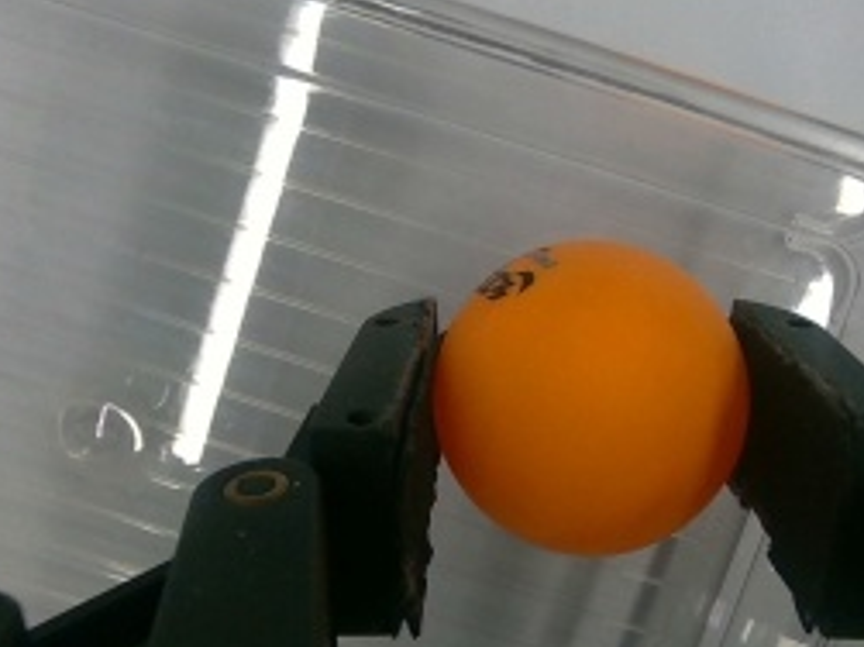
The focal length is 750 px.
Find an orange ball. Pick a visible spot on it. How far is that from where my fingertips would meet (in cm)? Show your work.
Where the fingertips would meet: at (583, 363), depth ~ 11.4 cm
Orange ball: at (586, 373), depth ~ 7.4 cm
Forward = object depth - fingertip depth = 7.4 - 11.4 = -4.0 cm
Right of the fingertips ~ -0.3 cm
Down from the fingertips ~ -0.2 cm
Distance = sqrt(forward**2 + right**2 + down**2) = sqrt((-4.0)**2 + (-0.3)**2 + (-0.2)**2) = 4.0 cm
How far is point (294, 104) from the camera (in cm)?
14.0
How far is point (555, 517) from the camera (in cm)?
7.6
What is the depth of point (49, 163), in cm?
14.4
